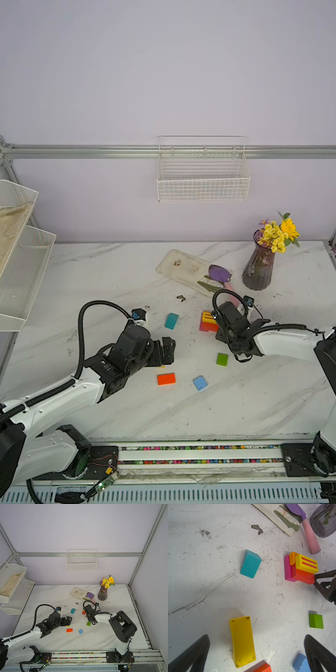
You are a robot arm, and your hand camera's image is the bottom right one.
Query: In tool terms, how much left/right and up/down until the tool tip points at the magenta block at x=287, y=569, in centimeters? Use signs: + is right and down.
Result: (7.6, -2.0)
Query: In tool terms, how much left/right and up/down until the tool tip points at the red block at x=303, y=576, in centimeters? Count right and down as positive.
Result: (10.8, -0.9)
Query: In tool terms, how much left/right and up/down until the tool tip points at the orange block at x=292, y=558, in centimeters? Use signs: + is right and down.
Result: (8.5, -4.3)
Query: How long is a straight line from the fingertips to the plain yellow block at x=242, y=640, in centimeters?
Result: 4.9
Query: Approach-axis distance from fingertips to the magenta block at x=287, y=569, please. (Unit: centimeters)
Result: 16.0
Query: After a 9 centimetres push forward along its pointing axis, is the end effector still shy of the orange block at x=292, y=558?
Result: Yes
